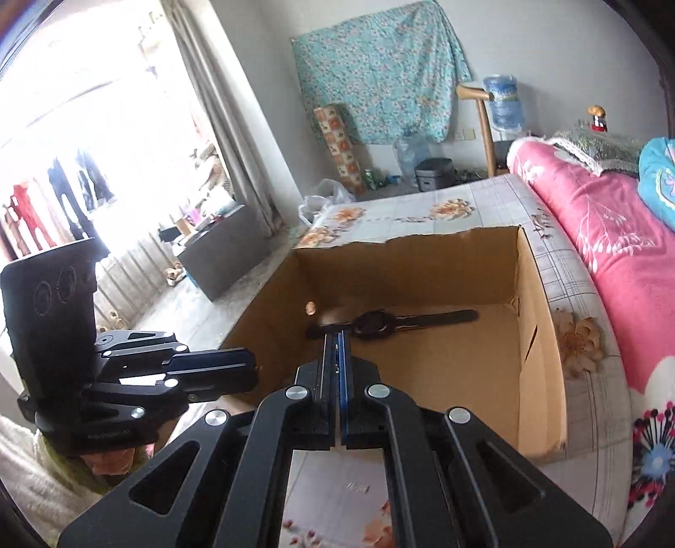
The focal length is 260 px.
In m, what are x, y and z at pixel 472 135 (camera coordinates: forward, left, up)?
(1.550, -1.044, 1.092)

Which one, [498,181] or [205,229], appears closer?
[498,181]

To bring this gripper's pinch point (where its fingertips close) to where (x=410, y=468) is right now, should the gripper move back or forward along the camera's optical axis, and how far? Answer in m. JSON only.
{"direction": "back", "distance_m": 0.083}

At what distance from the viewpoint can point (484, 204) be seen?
48.3cm

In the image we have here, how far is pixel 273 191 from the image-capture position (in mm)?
1882

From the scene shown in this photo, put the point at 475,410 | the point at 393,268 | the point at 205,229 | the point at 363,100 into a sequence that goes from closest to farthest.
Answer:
the point at 475,410 < the point at 393,268 < the point at 205,229 < the point at 363,100

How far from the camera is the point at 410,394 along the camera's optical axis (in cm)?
24.9

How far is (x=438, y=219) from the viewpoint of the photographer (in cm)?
50.3

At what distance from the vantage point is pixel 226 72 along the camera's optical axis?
4.098 ft

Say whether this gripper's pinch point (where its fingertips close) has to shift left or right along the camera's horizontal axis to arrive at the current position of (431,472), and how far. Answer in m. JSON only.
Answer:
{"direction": "right", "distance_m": 0.021}

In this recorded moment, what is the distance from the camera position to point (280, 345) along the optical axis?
32.7cm

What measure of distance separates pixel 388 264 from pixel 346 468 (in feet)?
0.79

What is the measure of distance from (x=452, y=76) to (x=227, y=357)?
6.833 ft

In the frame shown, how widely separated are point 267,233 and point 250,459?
199.5 cm

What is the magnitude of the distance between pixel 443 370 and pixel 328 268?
200 mm

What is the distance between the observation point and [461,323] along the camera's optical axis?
292 mm

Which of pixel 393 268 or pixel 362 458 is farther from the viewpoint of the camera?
pixel 393 268

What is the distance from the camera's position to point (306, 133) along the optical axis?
185.7 centimetres

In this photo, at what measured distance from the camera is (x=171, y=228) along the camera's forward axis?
1708 mm

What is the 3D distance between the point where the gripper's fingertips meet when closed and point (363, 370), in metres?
0.03

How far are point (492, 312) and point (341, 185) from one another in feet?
5.78

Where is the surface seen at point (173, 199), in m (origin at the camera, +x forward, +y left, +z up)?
(2.165, 1.628, 0.807)

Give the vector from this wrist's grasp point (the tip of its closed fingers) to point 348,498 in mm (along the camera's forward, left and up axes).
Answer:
(53, -12, -173)

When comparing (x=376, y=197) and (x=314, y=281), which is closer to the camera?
(x=314, y=281)

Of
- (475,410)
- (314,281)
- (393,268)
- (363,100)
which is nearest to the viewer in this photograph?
(475,410)

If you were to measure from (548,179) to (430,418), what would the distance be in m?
0.63

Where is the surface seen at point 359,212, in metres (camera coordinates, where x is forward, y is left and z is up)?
(0.668, -0.064, 0.176)
